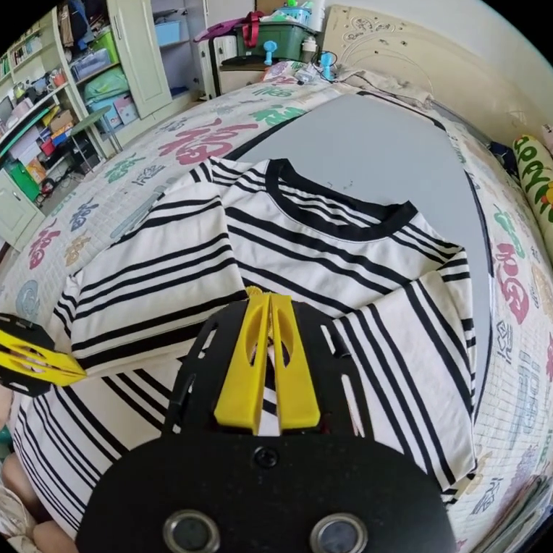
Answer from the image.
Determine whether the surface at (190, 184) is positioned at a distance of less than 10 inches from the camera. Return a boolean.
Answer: False
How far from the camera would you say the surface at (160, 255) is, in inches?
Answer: 11.9 inches
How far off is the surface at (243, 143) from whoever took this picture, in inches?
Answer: 19.9 inches
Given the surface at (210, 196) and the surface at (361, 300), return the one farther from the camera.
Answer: The surface at (210, 196)
